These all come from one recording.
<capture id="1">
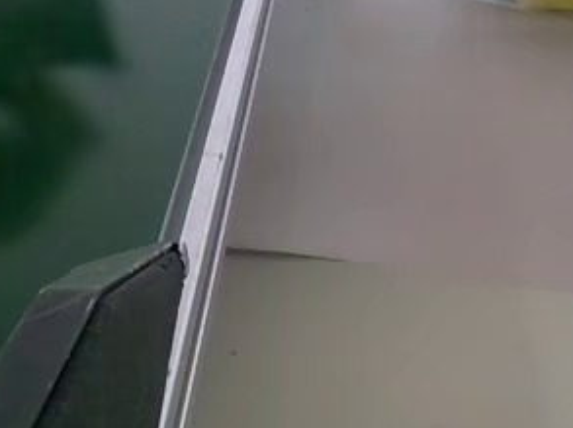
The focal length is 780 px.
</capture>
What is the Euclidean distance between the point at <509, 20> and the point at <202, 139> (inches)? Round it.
They're about 9 inches apart.
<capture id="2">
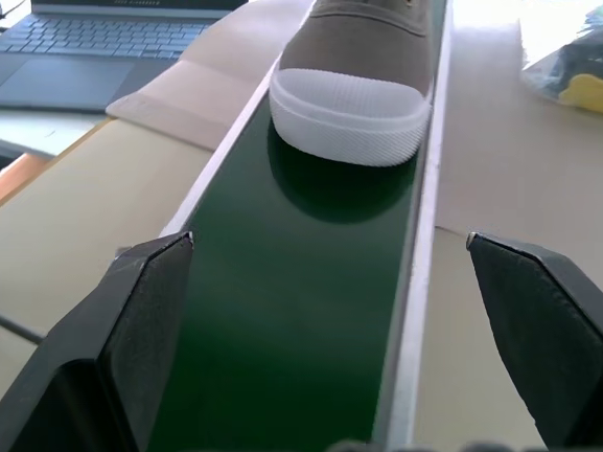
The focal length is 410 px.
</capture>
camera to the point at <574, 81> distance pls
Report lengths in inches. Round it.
Its depth is about 12 inches.
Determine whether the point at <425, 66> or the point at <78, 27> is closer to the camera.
The closer one is the point at <425, 66>.
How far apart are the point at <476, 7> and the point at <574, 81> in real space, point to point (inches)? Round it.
Close to 8 inches.
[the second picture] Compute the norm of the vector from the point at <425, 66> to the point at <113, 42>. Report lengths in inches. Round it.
That's roughly 20 inches.
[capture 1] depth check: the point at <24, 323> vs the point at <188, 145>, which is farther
It's the point at <188, 145>.
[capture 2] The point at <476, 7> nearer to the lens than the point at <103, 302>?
No
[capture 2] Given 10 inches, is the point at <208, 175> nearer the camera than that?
Yes
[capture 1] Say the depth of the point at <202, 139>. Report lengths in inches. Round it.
6 inches or so.
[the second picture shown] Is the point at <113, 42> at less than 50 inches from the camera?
Yes
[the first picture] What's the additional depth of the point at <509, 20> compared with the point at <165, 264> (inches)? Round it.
Approximately 10 inches.
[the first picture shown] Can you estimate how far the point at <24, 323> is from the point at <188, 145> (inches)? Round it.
Around 4 inches.
